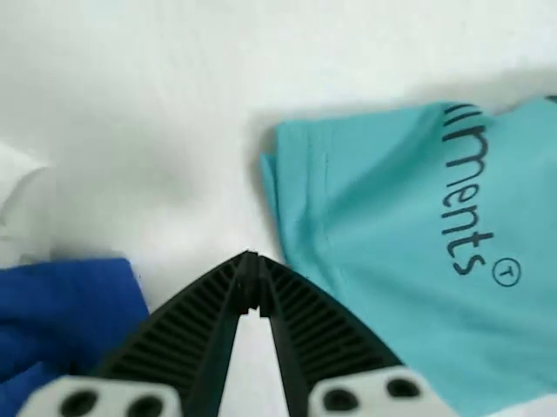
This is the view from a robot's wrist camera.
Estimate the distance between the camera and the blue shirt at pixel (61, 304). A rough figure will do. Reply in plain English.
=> Its depth is about 148 mm.
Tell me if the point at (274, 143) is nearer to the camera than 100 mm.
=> no
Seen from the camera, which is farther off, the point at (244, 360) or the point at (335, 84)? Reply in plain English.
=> The point at (244, 360).
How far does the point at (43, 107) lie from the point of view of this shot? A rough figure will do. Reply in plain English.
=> Somewhere near 143 mm.
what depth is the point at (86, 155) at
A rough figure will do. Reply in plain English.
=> Roughly 149 mm.
